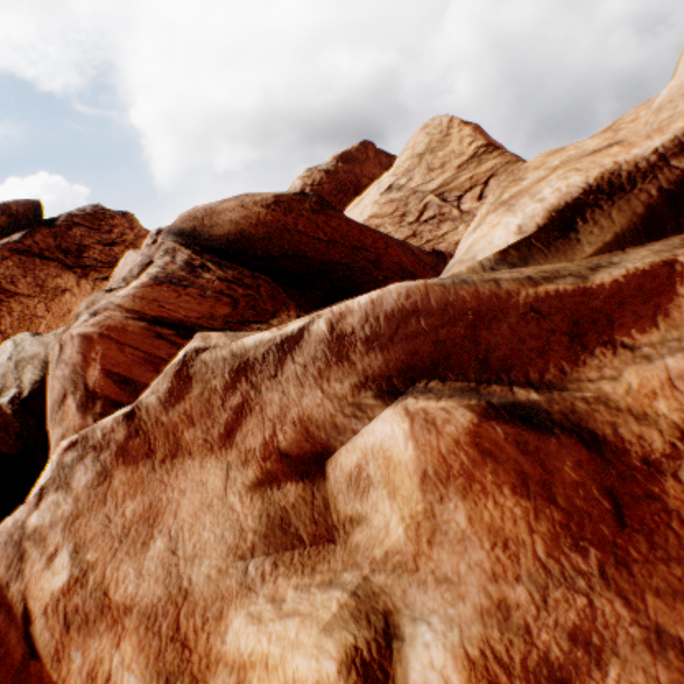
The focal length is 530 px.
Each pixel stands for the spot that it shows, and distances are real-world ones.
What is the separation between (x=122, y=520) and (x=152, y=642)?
125cm

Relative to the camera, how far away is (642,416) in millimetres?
3423

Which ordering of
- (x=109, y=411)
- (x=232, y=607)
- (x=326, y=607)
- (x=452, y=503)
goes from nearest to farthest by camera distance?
(x=452, y=503) → (x=326, y=607) → (x=232, y=607) → (x=109, y=411)

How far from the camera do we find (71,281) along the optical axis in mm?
33398

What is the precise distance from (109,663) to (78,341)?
6.01m

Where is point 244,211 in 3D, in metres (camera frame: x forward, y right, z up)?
(12.59, -2.40, 3.17)

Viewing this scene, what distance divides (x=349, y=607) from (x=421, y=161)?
45617 millimetres

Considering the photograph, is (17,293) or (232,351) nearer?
(232,351)

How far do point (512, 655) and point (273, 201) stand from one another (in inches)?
445

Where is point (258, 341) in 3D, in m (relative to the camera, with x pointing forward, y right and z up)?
(5.14, -0.83, 0.01)

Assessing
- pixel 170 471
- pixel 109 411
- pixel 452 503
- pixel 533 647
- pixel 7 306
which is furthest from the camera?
pixel 7 306

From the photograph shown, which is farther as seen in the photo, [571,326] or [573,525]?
[571,326]

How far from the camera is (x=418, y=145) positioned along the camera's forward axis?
47.1 meters

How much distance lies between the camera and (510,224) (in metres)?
4.83

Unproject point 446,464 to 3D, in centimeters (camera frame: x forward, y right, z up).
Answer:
(351, 67, -80)

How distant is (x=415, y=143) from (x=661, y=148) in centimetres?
4693

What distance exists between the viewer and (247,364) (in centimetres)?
503

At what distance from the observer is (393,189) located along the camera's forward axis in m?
45.3

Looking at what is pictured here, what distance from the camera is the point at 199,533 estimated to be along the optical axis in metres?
4.66

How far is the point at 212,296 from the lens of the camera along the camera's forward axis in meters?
11.1

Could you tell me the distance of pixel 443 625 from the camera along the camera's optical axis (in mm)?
3252

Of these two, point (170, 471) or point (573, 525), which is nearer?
point (573, 525)

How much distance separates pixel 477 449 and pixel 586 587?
929 mm
